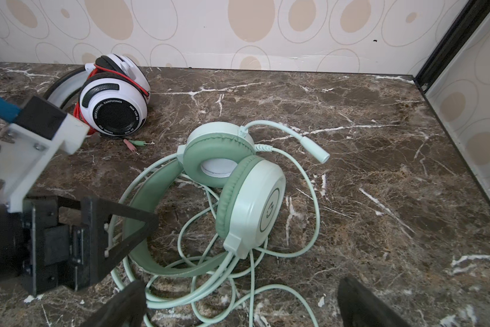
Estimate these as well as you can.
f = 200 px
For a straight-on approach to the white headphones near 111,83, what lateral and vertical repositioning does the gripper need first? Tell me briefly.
Go 0.204m left and 0.068m up.

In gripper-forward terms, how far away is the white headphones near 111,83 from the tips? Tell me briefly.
The white headphones near 111,83 is 0.279m ahead.

